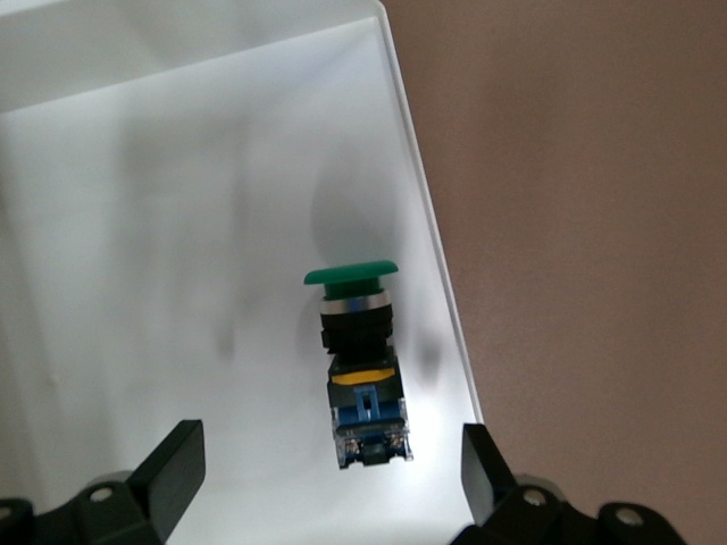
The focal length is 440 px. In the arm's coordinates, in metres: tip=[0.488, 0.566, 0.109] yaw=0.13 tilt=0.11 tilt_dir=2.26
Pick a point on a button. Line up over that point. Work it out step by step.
Button: at (358, 363)
Spot straight below the gripper: (338, 431)
Offset right in the image ≈ 0.007 m
Offset up in the image ≈ 0.025 m
Image right, in the arm's axes = (cos(yaw), sin(yaw)) = (cos(0.13), sin(0.13)) = (0.992, 0.130)
Image up, in the arm's axes = (-sin(yaw), cos(yaw)) = (-0.130, 0.992)
Move = offset right * image right + offset up * image up = 0.007 * (0.992, 0.130) + 0.025 * (-0.130, 0.992) = (0.004, 0.026) m
Goal = tip + move = (0.488, 0.566) + (0.004, 0.026) = (0.492, 0.592) m
Distance to move = sqrt(0.004^2 + 0.026^2) = 0.026 m
Already lined up (within 0.02 m)? 0.026 >= 0.02, so no
